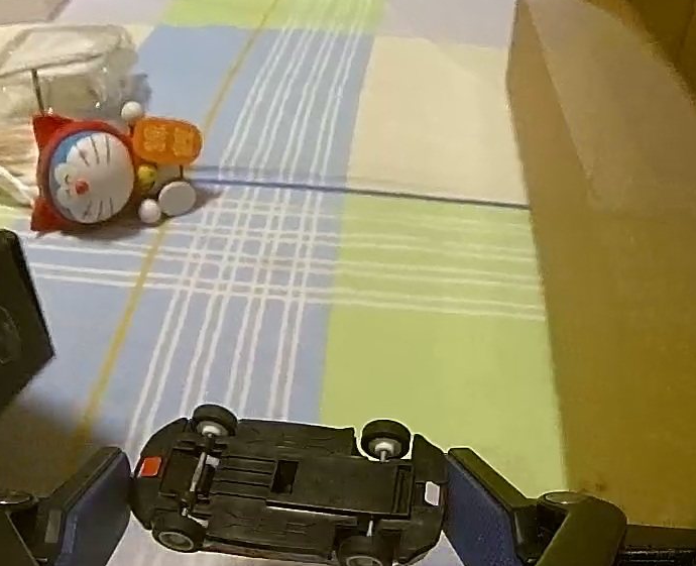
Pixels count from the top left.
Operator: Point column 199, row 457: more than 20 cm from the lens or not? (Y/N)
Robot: N.
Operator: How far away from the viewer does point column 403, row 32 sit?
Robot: 46.9 cm.
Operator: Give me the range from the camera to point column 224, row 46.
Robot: 44.4 cm.
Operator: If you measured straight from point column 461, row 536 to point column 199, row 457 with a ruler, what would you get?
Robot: 5.1 cm.
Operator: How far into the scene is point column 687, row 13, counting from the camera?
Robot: 37.1 cm.
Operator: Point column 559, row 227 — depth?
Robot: 26.8 cm.
